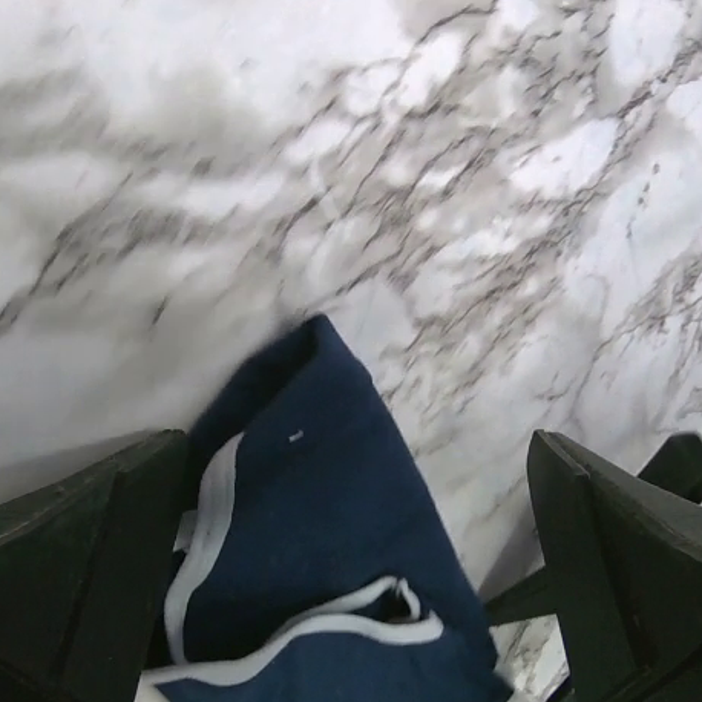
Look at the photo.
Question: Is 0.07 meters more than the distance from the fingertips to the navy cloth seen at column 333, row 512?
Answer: yes

